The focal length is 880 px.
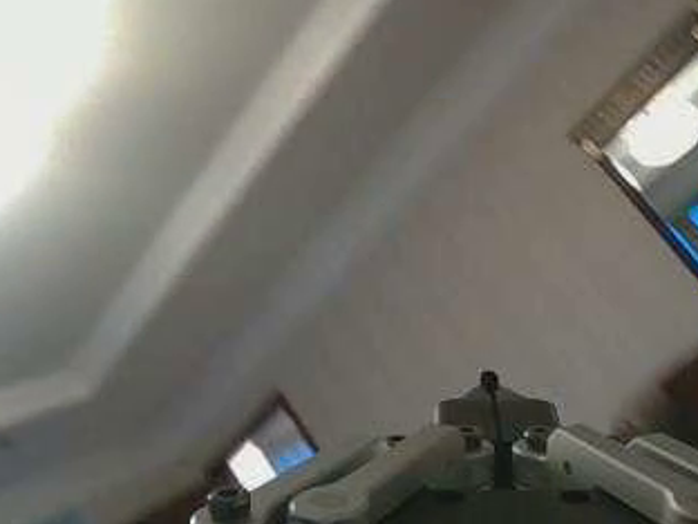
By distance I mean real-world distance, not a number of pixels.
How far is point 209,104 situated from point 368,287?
1.594 metres

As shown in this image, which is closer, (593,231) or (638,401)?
(638,401)

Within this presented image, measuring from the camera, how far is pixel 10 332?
387.8 centimetres

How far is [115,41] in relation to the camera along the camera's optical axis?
108.85 inches

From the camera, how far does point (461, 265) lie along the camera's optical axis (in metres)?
4.200

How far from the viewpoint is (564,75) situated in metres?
3.703

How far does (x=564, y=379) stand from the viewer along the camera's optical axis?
3.956 metres

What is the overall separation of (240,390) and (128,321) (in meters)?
1.270

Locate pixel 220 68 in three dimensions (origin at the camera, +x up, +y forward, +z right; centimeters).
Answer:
(69.2, 315.6, -45.2)

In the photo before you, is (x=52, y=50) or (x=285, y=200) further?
(x=285, y=200)

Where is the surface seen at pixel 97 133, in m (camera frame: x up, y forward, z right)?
(0.444, 3.084, -0.851)

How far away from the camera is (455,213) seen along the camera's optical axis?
164.43 inches

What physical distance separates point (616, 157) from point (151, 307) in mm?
2164

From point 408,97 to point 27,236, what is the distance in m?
1.635

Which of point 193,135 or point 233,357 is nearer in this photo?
point 193,135

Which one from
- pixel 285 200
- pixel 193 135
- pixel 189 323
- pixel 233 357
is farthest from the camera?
pixel 233 357

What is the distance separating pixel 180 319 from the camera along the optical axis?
14.336ft

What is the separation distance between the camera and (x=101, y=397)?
4.594 m

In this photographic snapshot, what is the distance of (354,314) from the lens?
467.1 centimetres

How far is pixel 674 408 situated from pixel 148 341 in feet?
8.133

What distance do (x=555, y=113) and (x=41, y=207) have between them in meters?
2.113

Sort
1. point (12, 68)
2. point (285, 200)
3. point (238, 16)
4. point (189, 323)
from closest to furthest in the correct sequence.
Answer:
1. point (12, 68)
2. point (238, 16)
3. point (285, 200)
4. point (189, 323)

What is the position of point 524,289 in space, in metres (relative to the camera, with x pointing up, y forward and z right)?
(-0.128, 4.014, 0.816)
